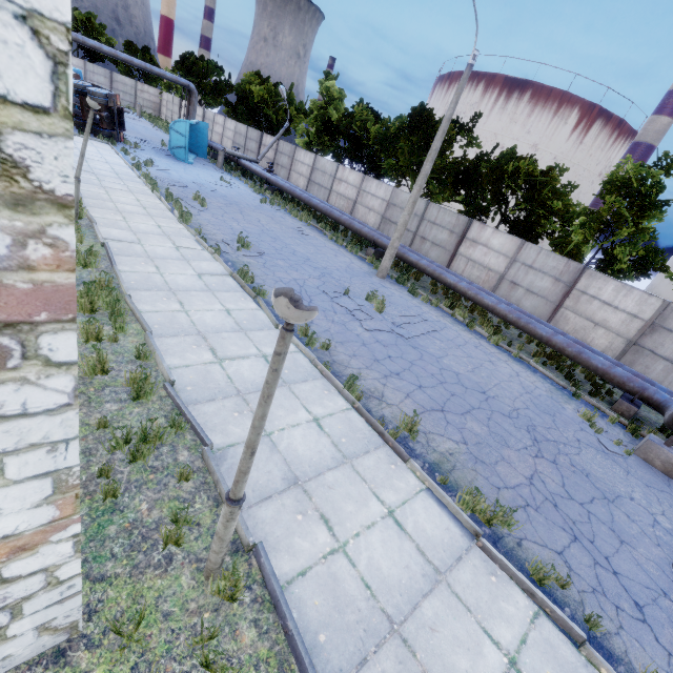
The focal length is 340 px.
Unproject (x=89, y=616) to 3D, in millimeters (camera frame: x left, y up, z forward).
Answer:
(2208, -2510, 3014)

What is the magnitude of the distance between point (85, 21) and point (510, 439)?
70116mm

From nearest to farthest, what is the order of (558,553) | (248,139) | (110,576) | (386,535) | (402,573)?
(110,576) → (402,573) → (386,535) → (558,553) → (248,139)

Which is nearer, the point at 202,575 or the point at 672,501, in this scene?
the point at 202,575

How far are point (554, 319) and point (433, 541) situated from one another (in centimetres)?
1379

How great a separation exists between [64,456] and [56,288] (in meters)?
1.04

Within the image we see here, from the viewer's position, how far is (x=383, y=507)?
199 inches

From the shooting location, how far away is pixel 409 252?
17141 mm

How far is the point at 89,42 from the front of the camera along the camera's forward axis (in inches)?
977

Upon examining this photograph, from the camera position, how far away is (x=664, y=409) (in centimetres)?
1038

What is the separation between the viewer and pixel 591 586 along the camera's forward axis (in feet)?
16.7

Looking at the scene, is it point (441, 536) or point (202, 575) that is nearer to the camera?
point (202, 575)

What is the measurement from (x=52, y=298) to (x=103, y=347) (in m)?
5.40

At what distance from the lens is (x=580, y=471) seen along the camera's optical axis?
7.66 metres

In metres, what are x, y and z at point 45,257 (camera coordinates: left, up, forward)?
(1.14, 0.31, 1.32)

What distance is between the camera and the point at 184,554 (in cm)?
367

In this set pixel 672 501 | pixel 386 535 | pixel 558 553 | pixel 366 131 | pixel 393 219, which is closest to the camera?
pixel 386 535

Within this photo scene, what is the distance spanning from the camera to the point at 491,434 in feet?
25.3

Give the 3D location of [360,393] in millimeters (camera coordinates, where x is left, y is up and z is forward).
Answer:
(-510, -1236, 7258)

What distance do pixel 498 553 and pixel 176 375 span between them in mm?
5825

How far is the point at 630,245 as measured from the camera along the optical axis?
15.5 metres

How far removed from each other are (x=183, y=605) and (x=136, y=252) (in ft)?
29.7

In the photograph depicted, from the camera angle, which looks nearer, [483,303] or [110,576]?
[110,576]
